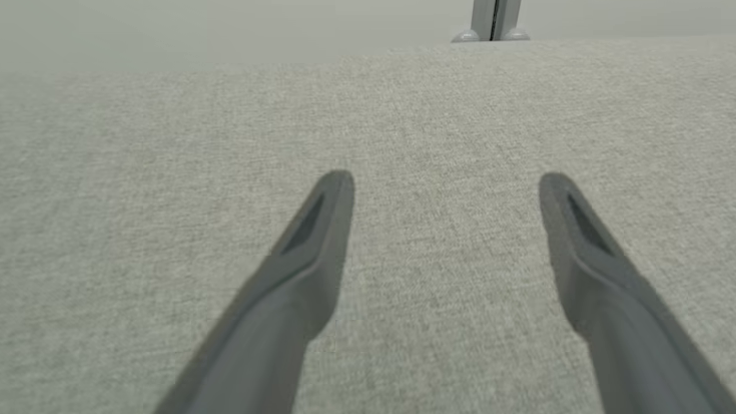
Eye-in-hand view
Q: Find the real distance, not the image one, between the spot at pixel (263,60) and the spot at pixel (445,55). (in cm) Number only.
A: 35.8
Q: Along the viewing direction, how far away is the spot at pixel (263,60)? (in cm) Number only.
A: 60.6
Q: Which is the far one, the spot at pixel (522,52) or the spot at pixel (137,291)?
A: spot at pixel (522,52)
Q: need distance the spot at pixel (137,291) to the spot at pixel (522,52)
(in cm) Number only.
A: 25.1
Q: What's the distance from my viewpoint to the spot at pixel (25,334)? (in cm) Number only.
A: 15.7
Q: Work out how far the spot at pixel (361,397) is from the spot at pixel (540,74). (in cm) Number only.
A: 20.9
